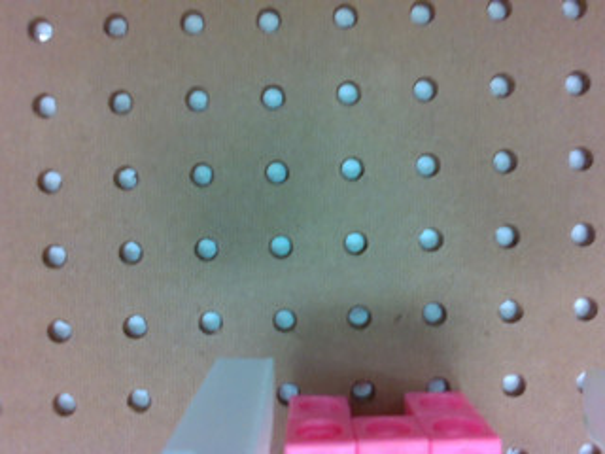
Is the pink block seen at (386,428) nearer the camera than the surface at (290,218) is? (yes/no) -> Yes.
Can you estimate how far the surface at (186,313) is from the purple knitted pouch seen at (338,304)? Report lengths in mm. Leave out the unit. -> Purple knitted pouch not visible.
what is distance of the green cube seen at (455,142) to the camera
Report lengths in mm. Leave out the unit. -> Not in this picture.
